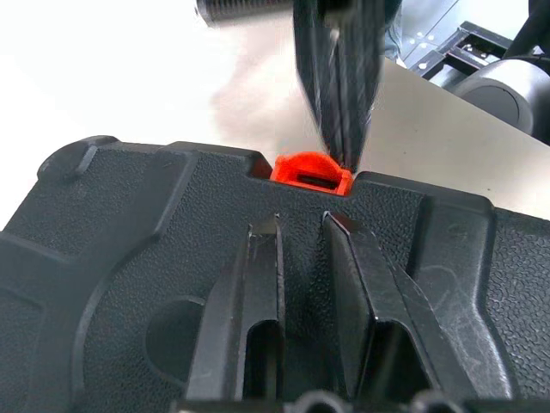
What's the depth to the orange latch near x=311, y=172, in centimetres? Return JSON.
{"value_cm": 12.5}
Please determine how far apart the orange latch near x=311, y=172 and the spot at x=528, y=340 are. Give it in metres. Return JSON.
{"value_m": 0.079}
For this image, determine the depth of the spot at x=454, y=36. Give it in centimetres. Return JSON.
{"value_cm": 71.1}
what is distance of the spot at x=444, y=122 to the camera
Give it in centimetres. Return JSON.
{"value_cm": 17.0}
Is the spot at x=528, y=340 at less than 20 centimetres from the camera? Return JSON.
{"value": true}
